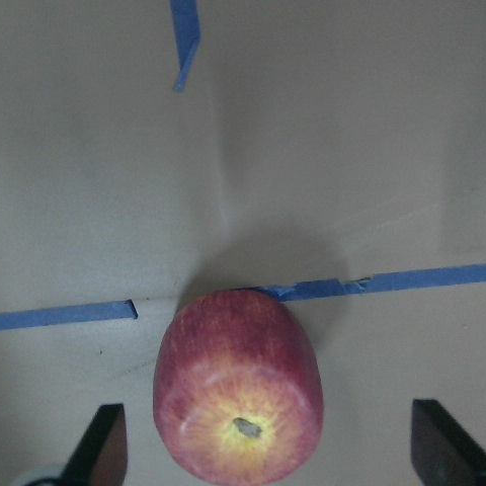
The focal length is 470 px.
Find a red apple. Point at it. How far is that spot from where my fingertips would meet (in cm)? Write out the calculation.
Where the fingertips would meet: at (265, 413), depth ≈ 16.0 cm
Red apple: at (239, 397), depth ≈ 17.4 cm
Forward = object depth - fingertip depth = 17.4 - 16.0 = 1.4 cm
Right of the fingertips ≈ -0.9 cm
Down from the fingertips ≈ -0.1 cm
Total distance = √(forward² + right² + down²) = √(1.4² + (-0.9)² + (-0.1)²) = 1.7 cm
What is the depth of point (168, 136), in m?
0.194
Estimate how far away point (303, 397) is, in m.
0.178
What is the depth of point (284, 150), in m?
0.196
